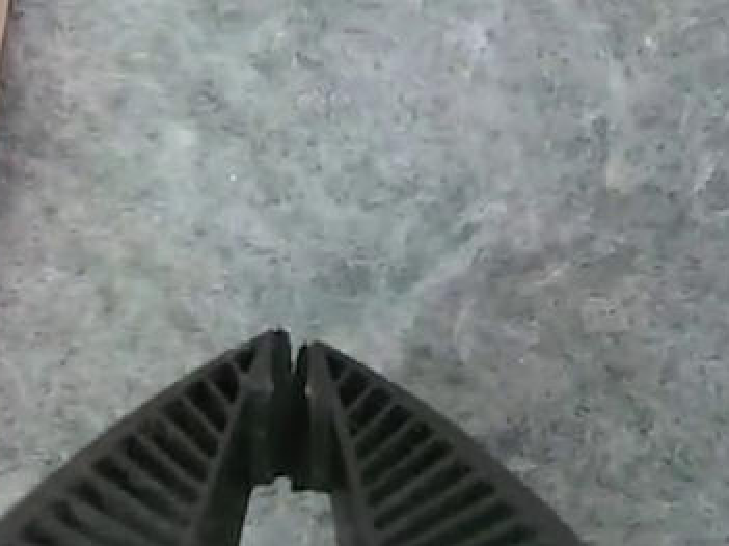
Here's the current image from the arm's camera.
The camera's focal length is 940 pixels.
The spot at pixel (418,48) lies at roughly 177 millimetres from the camera.
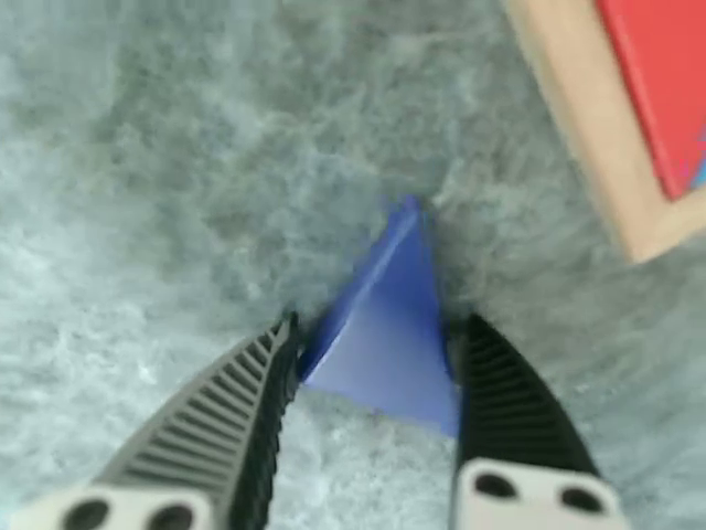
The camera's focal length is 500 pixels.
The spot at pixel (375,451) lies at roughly 128 millimetres from the camera.
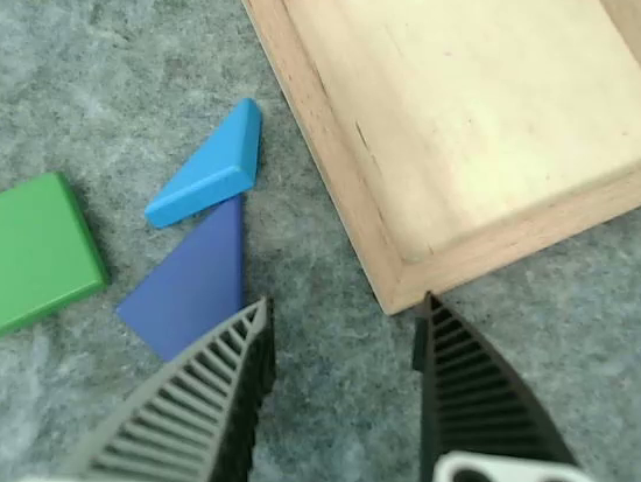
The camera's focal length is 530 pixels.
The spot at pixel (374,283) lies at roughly 153 millimetres from the camera.
